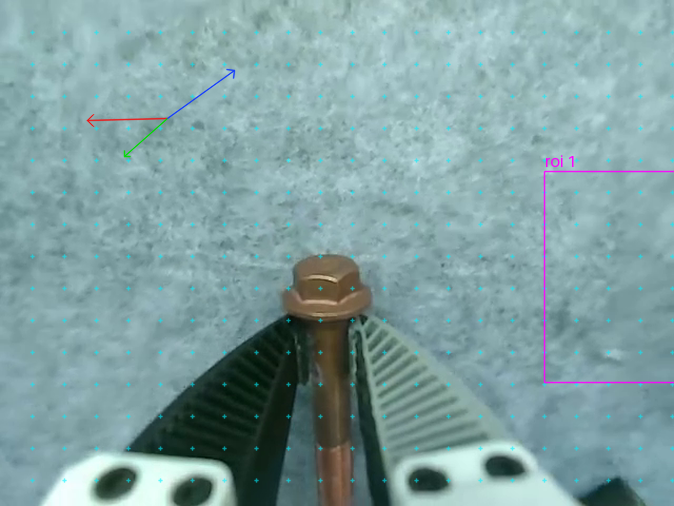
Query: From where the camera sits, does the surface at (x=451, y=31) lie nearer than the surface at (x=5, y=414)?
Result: Yes
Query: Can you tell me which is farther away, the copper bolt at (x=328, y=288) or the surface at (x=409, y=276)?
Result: surface at (x=409, y=276)
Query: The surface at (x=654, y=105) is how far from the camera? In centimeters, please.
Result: 11.7
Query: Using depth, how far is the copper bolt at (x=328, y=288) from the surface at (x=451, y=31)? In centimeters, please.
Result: 6.8
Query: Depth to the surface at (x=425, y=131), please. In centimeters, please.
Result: 12.0
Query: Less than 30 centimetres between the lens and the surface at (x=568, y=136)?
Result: Yes
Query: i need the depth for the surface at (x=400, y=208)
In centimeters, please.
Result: 12.5
